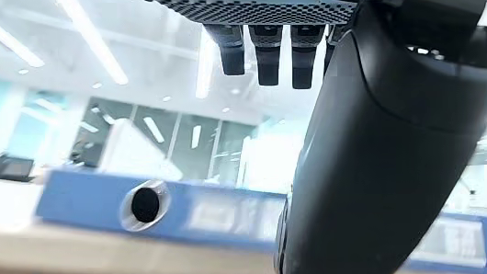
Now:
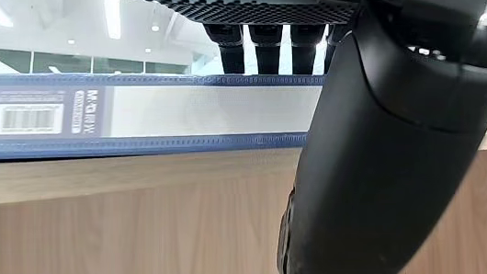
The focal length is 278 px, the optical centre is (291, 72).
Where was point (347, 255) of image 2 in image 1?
on the gripper
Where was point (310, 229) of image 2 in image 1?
on the gripper
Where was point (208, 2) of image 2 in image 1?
on the gripper
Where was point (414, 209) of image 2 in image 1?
on the gripper
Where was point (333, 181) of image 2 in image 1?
on the gripper
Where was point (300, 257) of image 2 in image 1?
on the gripper
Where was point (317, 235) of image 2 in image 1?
on the gripper
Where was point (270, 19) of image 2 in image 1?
on the gripper
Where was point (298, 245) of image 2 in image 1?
on the gripper
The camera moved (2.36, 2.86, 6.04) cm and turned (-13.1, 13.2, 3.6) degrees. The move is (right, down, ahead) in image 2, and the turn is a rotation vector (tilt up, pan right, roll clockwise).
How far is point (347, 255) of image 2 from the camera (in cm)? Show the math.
In image 1: it moves with the camera, so can't triangulate
Estimated depth ≈ 7.4 cm
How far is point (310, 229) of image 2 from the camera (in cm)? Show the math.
In image 1: it moves with the camera, so can't triangulate
Estimated depth ≈ 7.5 cm
